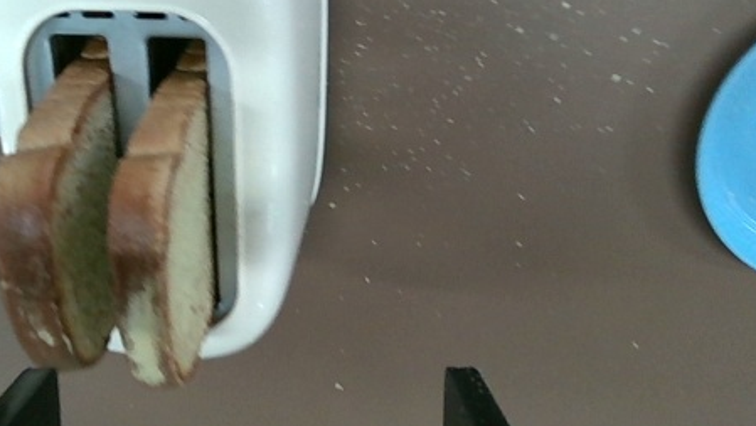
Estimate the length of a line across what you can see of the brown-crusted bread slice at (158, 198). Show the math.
True size: about 10.5 cm
Edges: (154, 97), (167, 384)
Size in pixels = sqrt((167 - 154)^2 + (384 - 97)^2) = 287 px
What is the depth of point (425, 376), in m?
0.49
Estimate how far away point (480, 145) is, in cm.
42.5
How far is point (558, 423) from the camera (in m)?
0.49
